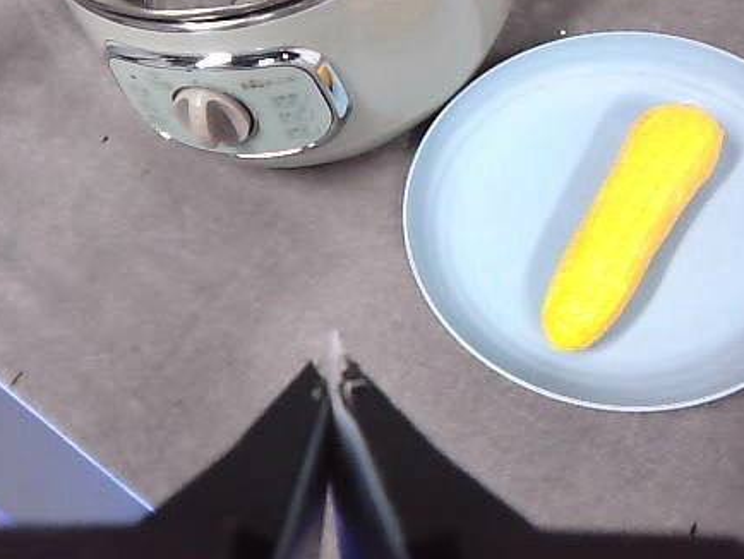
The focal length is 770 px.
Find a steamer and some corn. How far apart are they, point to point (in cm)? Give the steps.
Steamer: pixel (285, 7), depth ≈ 32.7 cm
Corn: pixel (631, 225), depth ≈ 34.5 cm
Difference in the image plane ≈ 17.9 cm
Depth difference = 34.5 − 32.7 = 1.8 cm
Total distance = √(difference in the image plane² + depth difference²) = √(17.9² + 1.8²) = 18.0 cm
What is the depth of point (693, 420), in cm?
33.9
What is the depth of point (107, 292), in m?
0.444
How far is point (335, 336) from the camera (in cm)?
39.8
